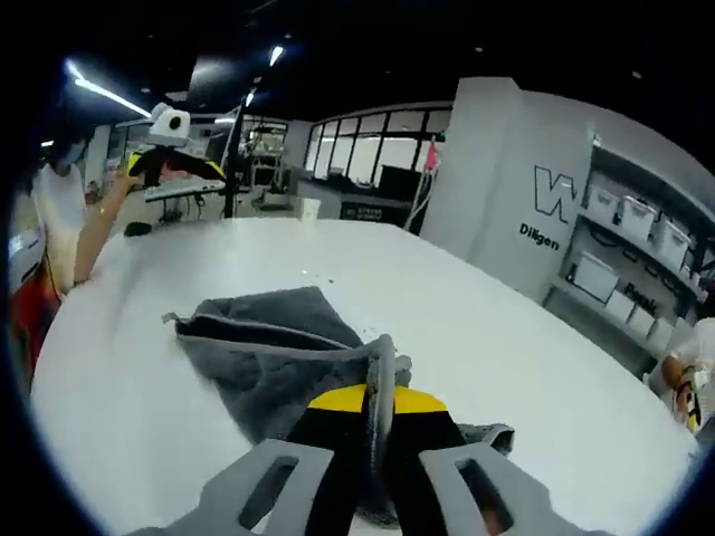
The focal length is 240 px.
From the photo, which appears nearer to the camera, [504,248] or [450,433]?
[450,433]

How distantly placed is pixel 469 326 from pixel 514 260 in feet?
7.000

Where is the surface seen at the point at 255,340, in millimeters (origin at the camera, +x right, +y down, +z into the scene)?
(-121, 65, 223)

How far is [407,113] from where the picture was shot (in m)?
3.548

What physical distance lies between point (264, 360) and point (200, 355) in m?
0.085

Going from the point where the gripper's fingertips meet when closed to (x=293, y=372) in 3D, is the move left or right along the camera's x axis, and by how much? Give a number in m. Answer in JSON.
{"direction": "left", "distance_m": 0.080}

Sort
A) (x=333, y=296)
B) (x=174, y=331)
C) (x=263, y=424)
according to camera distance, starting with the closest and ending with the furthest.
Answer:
(x=263, y=424)
(x=174, y=331)
(x=333, y=296)

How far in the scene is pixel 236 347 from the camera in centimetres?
20.8

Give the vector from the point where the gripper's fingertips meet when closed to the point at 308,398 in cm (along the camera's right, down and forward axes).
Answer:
(-6.4, 4.9, 5.5)

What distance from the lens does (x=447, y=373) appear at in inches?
11.79

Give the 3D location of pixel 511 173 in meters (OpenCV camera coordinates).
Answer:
(1.462, -1.088, 1.963)

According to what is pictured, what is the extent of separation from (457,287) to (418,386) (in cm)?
38.8

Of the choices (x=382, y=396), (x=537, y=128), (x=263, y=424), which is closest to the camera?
(x=382, y=396)

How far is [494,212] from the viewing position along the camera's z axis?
2.190m

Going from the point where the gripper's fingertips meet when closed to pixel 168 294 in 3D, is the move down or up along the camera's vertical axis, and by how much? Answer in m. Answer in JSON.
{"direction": "up", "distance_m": 0.029}

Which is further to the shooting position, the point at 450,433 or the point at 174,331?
the point at 174,331

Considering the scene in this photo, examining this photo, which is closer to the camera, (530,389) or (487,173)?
(530,389)

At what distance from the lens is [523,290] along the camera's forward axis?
2.045m

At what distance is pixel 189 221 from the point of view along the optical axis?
60.4 cm

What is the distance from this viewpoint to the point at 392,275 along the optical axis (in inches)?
22.53

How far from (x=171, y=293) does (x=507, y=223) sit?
8.533 feet

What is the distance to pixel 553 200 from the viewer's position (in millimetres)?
1693

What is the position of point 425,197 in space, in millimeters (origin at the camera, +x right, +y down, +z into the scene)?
(650, -960, 2626)

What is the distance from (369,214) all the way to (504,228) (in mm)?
1458

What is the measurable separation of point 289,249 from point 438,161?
2.519m

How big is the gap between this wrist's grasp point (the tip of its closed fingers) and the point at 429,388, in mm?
175

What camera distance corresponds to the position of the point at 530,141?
5.614ft
